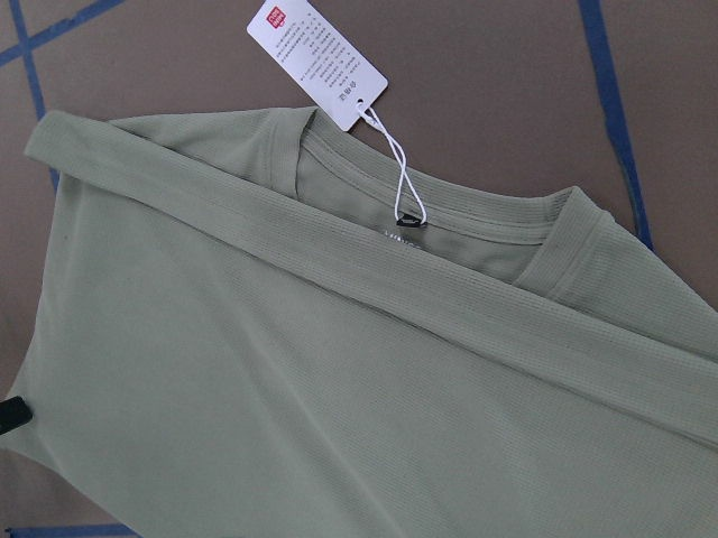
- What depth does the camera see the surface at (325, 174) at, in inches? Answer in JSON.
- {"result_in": 13.0}
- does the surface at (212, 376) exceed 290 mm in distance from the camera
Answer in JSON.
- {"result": true}
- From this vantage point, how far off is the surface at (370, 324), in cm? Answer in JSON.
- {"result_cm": 32.9}
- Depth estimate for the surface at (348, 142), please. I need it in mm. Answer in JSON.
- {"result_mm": 324}
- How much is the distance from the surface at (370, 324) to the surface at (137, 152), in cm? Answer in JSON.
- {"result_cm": 20.8}
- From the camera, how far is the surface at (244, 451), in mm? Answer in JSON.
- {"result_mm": 364}
